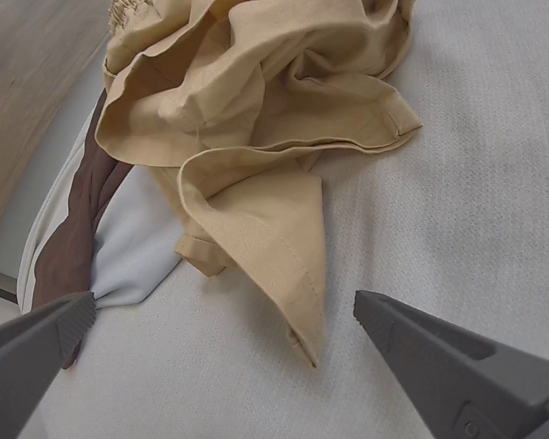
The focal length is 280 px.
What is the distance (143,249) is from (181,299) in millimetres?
56

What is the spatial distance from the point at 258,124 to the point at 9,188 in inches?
27.05

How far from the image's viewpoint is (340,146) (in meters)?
0.138

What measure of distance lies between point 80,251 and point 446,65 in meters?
0.312

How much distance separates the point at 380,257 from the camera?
0.128 metres

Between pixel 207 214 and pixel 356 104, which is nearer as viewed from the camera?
pixel 207 214

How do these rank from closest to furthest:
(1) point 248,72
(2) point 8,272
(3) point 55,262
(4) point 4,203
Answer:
(1) point 248,72, (3) point 55,262, (4) point 4,203, (2) point 8,272

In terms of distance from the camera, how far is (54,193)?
470 mm

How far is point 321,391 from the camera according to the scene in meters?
0.119

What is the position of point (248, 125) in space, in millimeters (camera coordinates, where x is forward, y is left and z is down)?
(139, 13, -48)

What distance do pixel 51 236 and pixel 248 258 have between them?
0.353m

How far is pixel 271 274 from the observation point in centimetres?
10.1

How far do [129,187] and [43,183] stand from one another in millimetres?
588

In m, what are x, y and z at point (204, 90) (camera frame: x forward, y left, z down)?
(0.111, 0.030, -0.056)

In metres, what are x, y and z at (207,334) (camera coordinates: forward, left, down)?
(0.166, 0.038, 0.071)

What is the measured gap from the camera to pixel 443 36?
135 mm

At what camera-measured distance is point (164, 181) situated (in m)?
0.204

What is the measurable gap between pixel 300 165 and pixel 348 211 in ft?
0.116

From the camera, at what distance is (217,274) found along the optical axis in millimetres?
180

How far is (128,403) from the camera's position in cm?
17.6

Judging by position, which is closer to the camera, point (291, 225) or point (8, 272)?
point (291, 225)

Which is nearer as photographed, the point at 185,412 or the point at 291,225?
the point at 291,225

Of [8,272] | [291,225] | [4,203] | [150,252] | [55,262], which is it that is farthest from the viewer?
[8,272]
